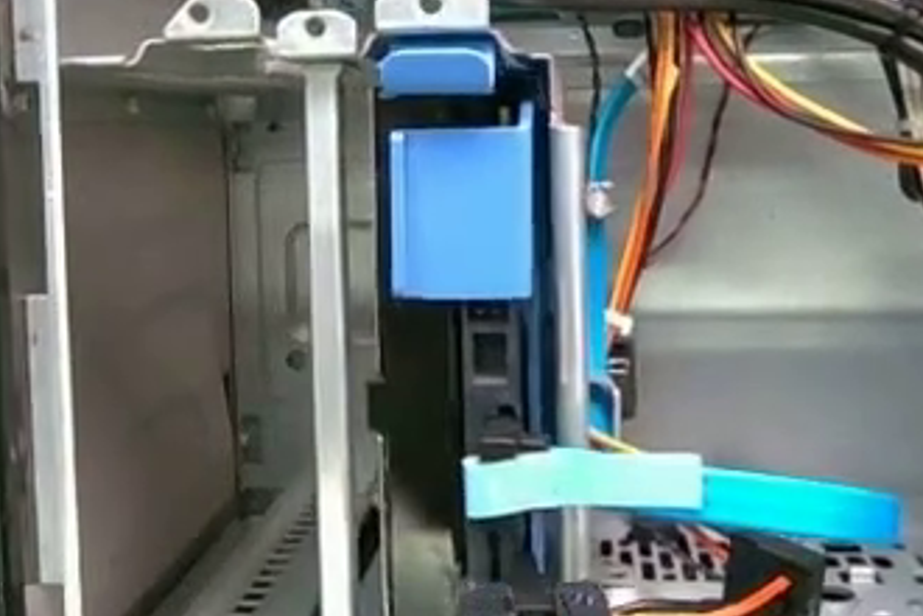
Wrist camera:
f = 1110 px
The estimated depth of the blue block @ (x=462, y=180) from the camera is 17 cm.
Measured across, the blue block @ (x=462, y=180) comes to 2 cm.
